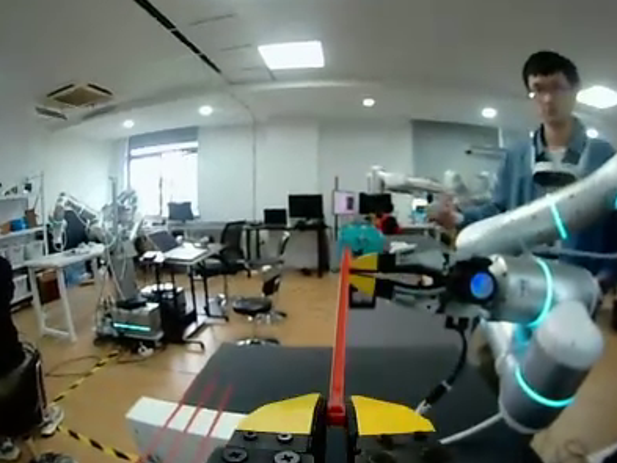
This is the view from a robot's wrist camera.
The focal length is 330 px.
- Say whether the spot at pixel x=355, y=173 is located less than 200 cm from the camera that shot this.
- no
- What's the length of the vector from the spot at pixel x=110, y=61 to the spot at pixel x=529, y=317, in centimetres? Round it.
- around 361 cm
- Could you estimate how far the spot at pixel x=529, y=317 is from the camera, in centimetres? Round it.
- around 38 cm
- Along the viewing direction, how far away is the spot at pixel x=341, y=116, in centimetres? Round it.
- around 513 cm
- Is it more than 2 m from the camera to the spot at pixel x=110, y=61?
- yes
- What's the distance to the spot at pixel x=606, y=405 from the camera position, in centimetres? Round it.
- around 121 cm
